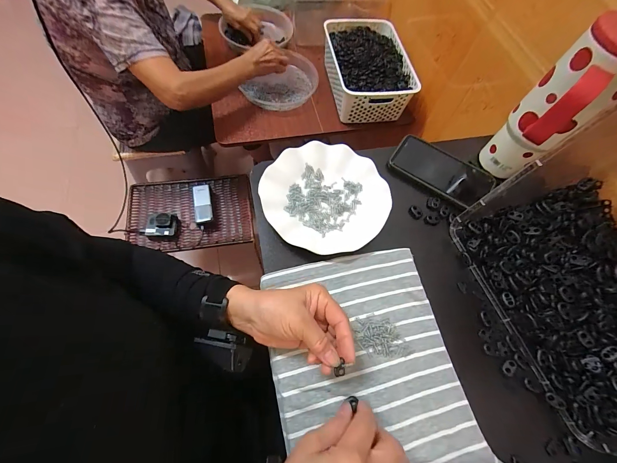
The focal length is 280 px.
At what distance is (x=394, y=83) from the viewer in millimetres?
748

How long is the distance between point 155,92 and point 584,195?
31.53 inches

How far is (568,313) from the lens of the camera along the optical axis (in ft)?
1.126

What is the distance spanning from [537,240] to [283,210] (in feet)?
1.139

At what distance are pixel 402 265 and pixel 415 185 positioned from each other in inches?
5.75

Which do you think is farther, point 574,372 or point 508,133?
point 508,133

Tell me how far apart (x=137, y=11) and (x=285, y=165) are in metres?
0.523

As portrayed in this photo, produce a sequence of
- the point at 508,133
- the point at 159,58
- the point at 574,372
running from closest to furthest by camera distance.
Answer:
the point at 574,372 < the point at 508,133 < the point at 159,58

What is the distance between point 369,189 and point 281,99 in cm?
51.3

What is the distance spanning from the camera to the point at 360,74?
0.740m

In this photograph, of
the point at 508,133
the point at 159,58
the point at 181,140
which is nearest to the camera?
the point at 508,133

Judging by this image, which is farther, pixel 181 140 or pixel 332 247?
pixel 181 140

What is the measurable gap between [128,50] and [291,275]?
607 millimetres

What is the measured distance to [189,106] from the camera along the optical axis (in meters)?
0.650

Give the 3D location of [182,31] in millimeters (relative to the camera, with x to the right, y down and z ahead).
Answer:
(-614, -970, 1341)

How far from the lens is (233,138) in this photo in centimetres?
72.3

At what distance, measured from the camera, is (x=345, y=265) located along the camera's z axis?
37.9cm

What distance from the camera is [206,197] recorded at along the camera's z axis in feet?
2.755

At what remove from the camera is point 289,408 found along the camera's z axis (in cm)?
30.5

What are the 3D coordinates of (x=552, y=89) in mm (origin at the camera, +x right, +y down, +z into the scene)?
(308, -179, 348)

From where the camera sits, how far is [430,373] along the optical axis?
0.333 meters

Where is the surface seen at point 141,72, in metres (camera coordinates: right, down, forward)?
(-0.371, -0.352, 0.612)

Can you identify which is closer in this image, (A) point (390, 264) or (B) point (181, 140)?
(A) point (390, 264)
